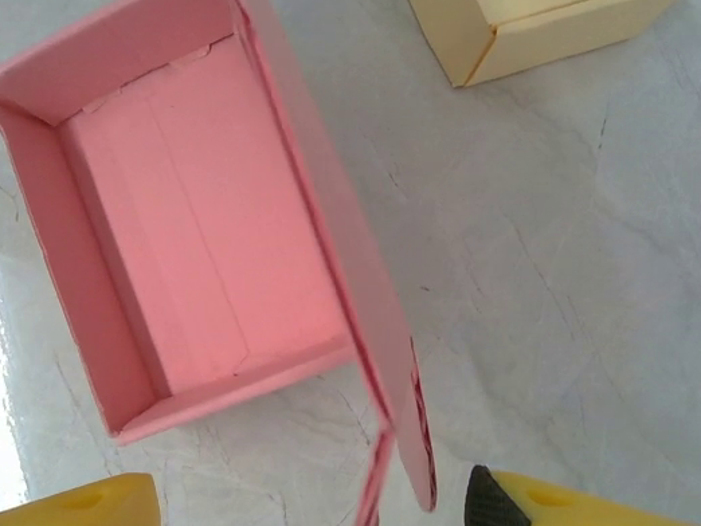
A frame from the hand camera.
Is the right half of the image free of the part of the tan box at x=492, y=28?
No.

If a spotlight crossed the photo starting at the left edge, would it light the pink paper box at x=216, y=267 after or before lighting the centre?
Before.

